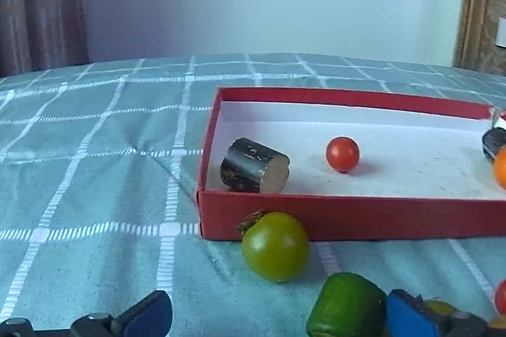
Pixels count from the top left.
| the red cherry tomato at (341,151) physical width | 2.5 cm. |
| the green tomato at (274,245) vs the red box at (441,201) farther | The red box. |
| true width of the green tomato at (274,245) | 3.3 cm. |
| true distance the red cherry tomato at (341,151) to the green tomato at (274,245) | 12.6 cm. |
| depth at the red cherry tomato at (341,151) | 28.0 cm. |
